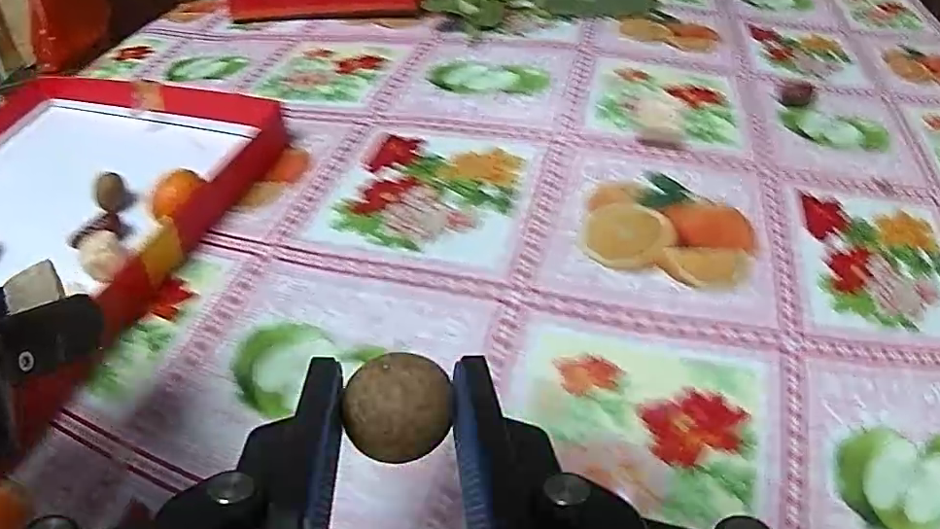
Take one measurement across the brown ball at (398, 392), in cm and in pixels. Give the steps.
Physical size ≈ 2.1 cm
Endpoints: (398, 352), (398, 464)
Size in pixels = 464 − 352 = 112 px
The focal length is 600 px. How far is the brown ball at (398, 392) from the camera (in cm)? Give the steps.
Distance from the camera = focal length × physical size ÷ size in pixels = 600 × 2.1 ÷ 112 = 11.2 cm
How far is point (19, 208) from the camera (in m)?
0.341
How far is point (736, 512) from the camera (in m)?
0.159
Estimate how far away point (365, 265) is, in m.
0.275
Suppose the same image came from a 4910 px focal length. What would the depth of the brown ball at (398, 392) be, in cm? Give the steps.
Distance from the camera = focal length × physical size ÷ size in pixels = 4910 × 2.1 ÷ 112 = 92.1 cm
